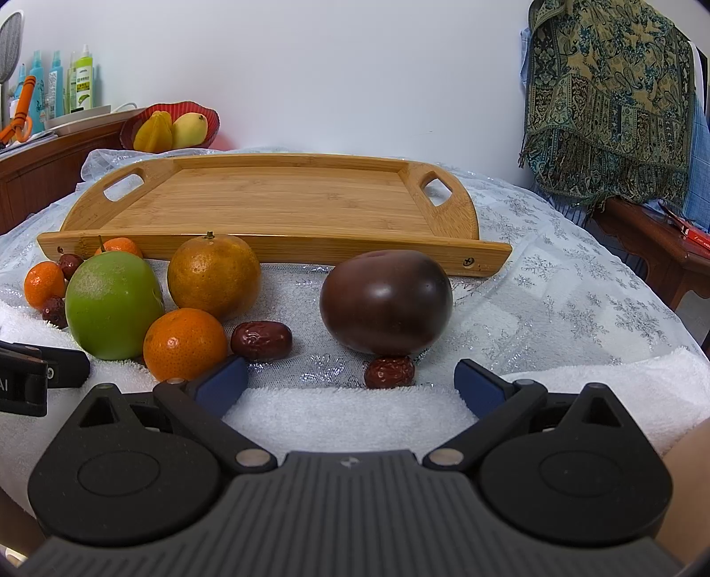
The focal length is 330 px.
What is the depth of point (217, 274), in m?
0.154
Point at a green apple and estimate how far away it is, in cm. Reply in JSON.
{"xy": [114, 297], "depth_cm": 12.5}
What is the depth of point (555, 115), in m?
0.530
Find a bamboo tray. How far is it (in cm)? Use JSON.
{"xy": [319, 209], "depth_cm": 28.7}
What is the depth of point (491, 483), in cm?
4.7
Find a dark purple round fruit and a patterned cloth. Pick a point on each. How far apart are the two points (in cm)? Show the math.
Dark purple round fruit: at (385, 303), depth: about 13.9 cm
Patterned cloth: at (610, 109), depth: about 51.7 cm
Gap in the image plane: about 72.8 cm
Depth gap = 51.7 - 13.9 = 37.8 cm
Straight-line distance = sqrt(gap in the image plane^2 + depth gap^2) = sqrt(72.8^2 + 37.8^2) = 82.0 cm
